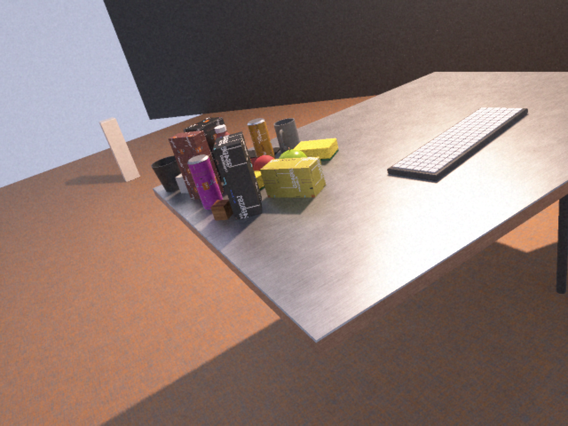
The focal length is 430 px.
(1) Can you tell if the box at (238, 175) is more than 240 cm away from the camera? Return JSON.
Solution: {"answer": false}
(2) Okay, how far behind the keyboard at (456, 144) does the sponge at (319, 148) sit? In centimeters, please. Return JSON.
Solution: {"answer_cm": 16}
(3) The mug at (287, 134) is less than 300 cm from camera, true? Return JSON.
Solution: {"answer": true}
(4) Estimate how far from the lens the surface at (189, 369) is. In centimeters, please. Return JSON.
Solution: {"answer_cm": 152}
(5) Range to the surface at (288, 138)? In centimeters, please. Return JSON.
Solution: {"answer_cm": 132}
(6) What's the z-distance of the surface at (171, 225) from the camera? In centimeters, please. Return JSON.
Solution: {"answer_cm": 269}
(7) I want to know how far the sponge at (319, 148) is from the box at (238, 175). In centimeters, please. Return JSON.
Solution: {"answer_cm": 32}
